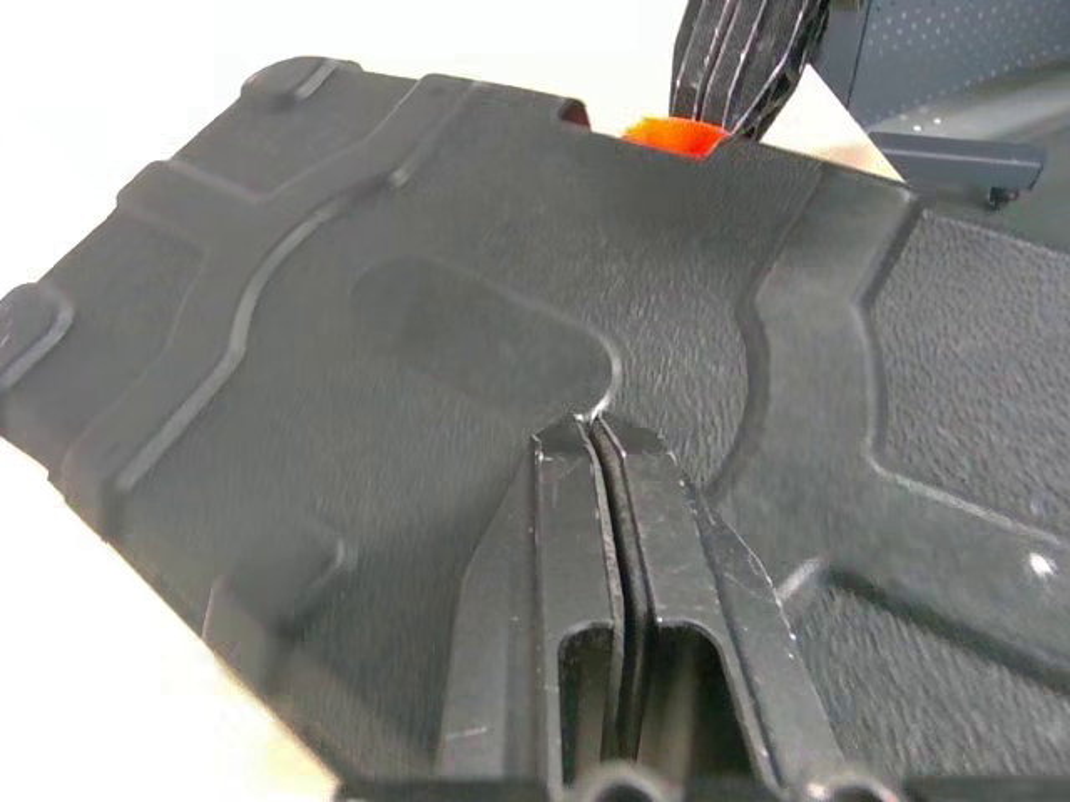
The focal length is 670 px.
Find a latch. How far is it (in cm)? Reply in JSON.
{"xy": [674, 131], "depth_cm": 13.8}
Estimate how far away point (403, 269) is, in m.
0.161
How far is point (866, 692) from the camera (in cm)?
9.5
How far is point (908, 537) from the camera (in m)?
0.101
